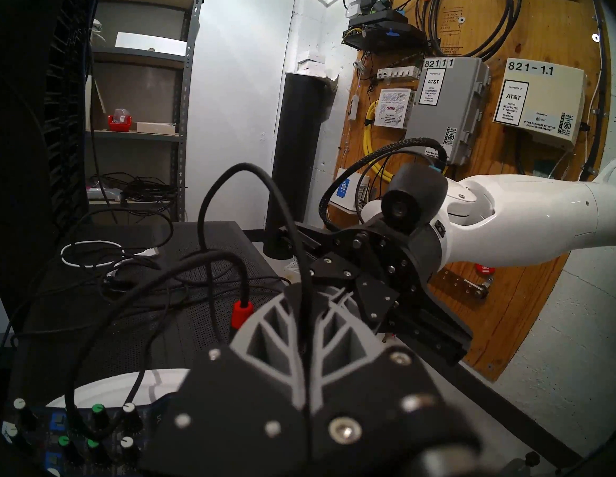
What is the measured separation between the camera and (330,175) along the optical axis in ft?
5.44

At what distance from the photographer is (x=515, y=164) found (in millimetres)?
777

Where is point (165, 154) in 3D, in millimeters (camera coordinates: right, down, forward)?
(-857, -505, 1453)

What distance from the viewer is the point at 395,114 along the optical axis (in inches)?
43.80

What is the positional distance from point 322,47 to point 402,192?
192.9 centimetres

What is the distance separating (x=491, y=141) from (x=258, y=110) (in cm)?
139.9

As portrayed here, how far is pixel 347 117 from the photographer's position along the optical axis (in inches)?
56.67

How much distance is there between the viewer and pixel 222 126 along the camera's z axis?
5.245ft

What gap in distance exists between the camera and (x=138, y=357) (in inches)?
8.83

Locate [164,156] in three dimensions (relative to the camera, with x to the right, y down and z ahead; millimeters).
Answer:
(-860, -491, 1457)

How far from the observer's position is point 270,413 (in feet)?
0.19

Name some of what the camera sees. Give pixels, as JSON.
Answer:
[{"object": "aux cable", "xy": [303, 297]}]

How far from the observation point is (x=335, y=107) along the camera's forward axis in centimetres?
156.9

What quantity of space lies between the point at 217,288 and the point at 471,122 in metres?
0.97

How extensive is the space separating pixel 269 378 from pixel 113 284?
0.33 metres

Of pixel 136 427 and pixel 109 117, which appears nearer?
pixel 136 427

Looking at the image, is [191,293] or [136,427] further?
[191,293]
